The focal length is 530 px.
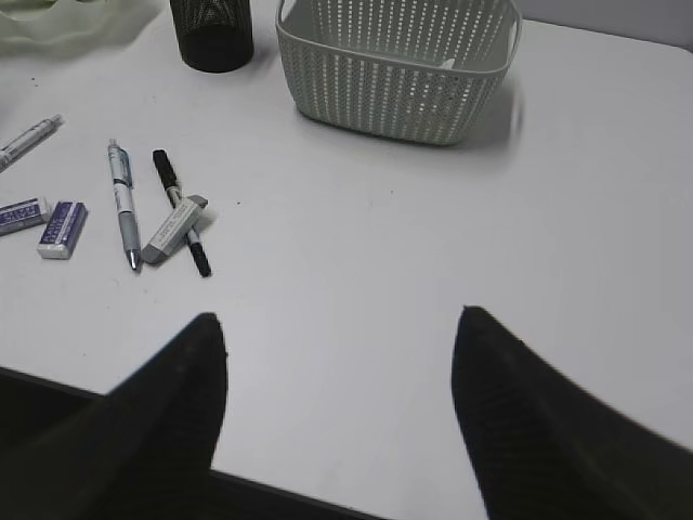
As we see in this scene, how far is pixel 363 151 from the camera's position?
483 millimetres

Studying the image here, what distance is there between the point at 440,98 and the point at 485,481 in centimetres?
37.4

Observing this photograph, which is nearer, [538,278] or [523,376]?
[523,376]

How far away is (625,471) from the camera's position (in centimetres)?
6.3

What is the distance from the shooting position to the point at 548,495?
0.243 ft

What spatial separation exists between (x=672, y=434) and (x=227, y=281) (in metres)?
0.311

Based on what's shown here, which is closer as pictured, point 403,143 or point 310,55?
point 310,55

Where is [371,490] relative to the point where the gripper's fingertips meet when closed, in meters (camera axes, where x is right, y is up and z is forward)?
(0.014, -0.119, 0.187)

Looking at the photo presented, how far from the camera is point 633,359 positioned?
36.8cm

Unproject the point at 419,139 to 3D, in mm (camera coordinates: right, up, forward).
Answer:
(64, 91, 481)

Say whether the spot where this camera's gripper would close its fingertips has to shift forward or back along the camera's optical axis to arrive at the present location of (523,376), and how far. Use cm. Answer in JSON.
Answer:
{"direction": "back", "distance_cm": 3.2}

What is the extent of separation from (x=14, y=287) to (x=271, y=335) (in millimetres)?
185

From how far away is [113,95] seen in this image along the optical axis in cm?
50.8

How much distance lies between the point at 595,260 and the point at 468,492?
20.9cm

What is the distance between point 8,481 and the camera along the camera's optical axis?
6.1 centimetres

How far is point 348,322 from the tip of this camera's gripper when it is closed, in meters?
0.254

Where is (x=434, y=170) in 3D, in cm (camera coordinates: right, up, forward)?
(7.6, 6.2, 47.2)

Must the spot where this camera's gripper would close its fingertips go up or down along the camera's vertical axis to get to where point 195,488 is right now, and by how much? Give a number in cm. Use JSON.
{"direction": "down", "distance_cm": 2.0}

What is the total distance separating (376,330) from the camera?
0.370 metres

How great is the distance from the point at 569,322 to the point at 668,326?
2.86 inches

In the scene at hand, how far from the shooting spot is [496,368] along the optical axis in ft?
0.310

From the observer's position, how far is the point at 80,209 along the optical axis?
41.0 centimetres

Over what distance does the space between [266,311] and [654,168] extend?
37.3 centimetres

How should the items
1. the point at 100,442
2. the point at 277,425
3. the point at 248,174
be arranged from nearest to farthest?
the point at 100,442, the point at 277,425, the point at 248,174

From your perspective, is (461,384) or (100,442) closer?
(100,442)

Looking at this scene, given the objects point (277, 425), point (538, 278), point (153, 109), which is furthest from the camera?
point (153, 109)

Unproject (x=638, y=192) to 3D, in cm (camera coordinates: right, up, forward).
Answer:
(25.2, 4.2, 46.8)
